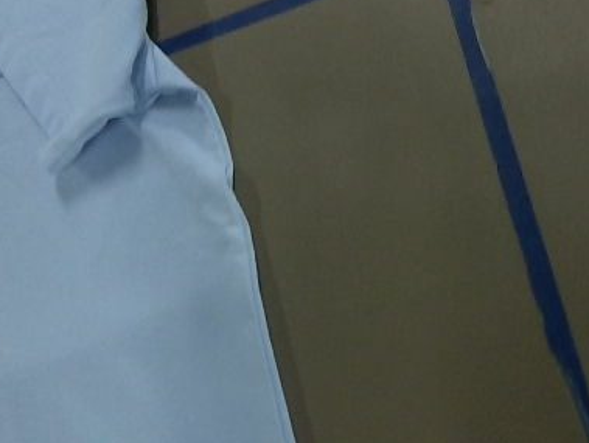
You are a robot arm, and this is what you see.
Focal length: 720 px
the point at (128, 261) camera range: 369 millimetres.
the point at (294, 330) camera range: 331 millimetres.
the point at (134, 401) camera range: 354 millimetres.
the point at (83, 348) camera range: 369 millimetres.
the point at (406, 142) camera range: 324 millimetres.
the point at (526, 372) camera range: 291 millimetres.
